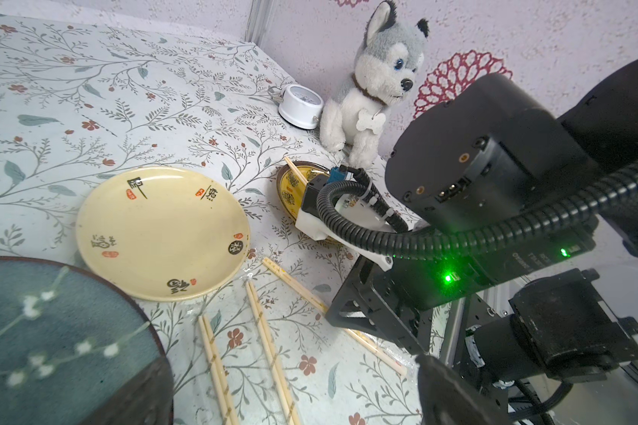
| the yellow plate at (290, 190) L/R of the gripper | Left. |
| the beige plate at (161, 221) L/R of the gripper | Left. |
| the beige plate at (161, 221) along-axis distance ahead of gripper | 167 millimeters. |
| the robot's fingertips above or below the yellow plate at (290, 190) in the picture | Below. |
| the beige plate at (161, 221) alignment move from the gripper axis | 140 millimeters left / 25 millimeters down. |
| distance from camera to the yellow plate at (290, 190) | 376 millimeters. |
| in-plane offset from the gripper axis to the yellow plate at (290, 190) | 17 millimeters left / 39 millimeters down. |
